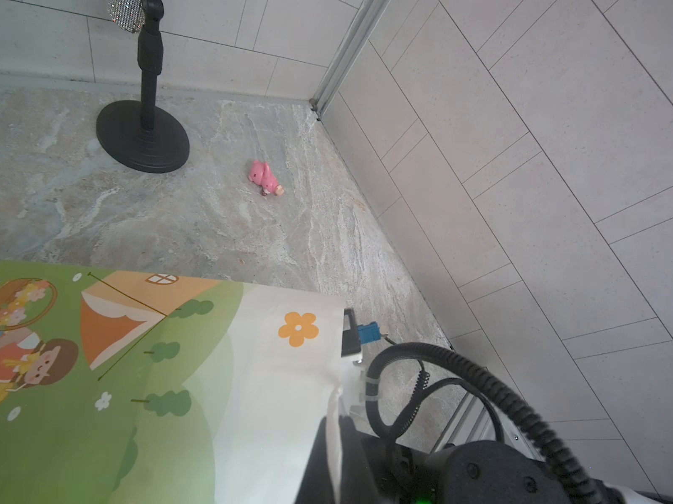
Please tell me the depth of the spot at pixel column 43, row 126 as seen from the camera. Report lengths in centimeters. 36.2 centimeters
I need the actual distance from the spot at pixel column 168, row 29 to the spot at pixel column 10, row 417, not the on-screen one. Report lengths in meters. 0.505 meters
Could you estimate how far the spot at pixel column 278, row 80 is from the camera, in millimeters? 635 millimeters
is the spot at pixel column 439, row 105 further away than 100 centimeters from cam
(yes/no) no
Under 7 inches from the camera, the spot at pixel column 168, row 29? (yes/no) no
